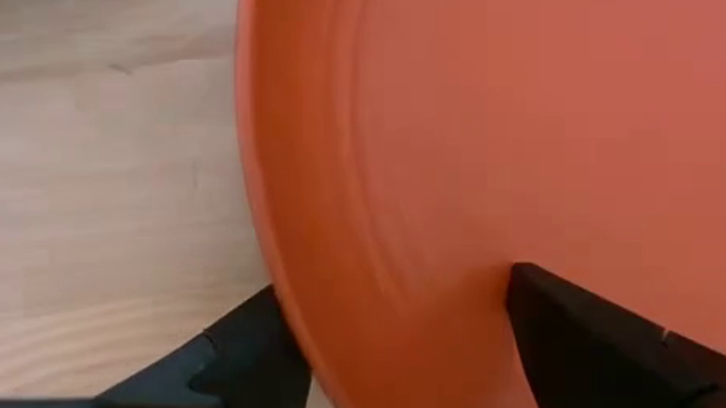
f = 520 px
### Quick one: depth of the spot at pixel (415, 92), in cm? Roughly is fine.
11 cm

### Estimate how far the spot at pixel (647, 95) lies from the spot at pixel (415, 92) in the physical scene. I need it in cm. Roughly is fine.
5 cm

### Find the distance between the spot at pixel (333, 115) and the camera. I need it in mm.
100 mm

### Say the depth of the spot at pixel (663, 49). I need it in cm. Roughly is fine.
11 cm

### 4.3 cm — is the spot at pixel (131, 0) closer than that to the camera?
no

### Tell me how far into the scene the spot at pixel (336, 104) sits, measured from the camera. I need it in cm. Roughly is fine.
10 cm

